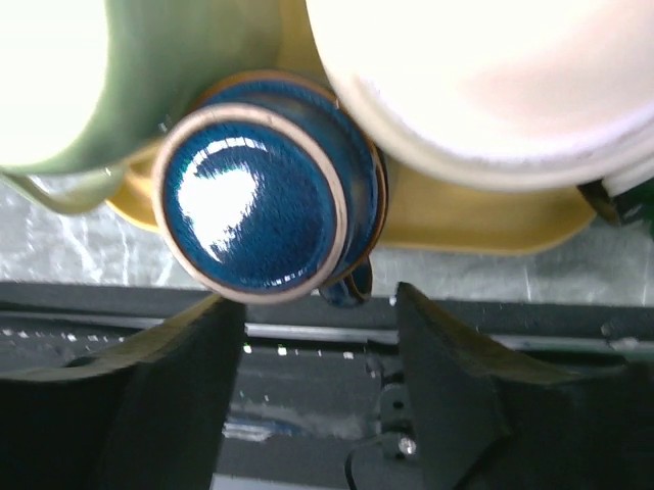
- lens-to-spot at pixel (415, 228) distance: 175 millimetres
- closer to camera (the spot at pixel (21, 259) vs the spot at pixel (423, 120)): the spot at pixel (423, 120)
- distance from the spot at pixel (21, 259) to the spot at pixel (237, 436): 171 millimetres
